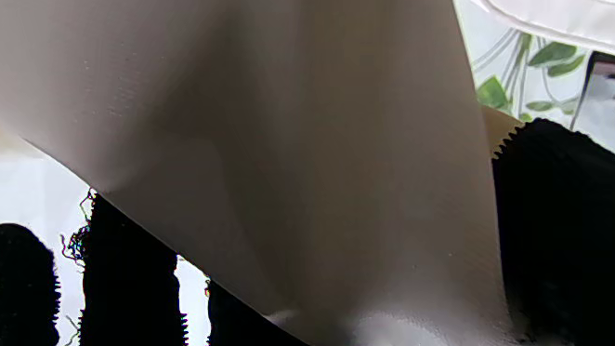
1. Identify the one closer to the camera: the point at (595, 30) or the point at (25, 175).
the point at (25, 175)
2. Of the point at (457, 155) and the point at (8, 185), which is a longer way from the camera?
the point at (8, 185)
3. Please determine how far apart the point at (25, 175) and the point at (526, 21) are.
around 47.5 cm
